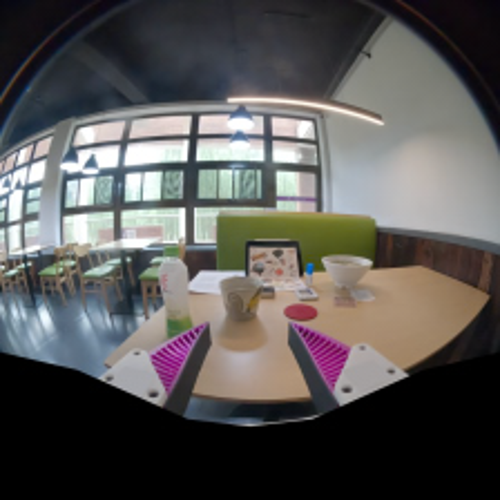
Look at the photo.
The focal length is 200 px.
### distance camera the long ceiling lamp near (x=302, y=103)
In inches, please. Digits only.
40.6

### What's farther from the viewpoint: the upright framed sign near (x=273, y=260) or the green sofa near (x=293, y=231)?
green sofa

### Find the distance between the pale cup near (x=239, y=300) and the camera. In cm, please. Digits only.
43.7

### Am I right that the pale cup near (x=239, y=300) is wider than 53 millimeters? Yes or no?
Yes

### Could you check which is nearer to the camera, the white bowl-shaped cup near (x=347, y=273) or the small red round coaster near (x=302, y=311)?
small red round coaster

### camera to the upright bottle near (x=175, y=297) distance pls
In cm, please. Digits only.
34.4

